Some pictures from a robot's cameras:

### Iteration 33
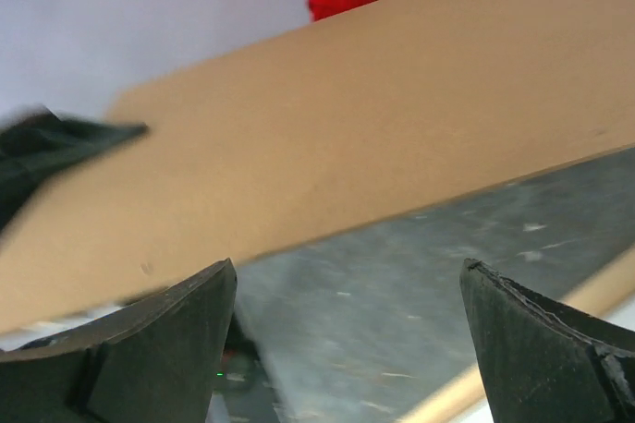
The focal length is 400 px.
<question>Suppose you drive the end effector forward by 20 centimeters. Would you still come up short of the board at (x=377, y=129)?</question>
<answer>No.</answer>

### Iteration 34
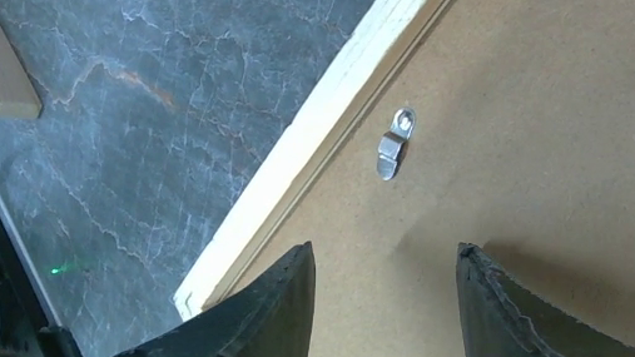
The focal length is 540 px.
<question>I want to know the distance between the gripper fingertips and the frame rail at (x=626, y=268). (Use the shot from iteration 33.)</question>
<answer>23.7 centimeters.</answer>
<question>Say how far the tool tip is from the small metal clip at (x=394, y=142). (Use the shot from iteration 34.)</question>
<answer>3.9 centimeters.</answer>

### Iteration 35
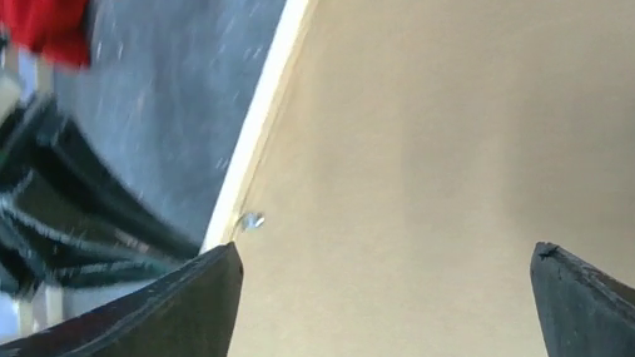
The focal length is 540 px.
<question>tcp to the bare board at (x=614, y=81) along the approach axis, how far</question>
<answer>6.2 centimeters.</answer>
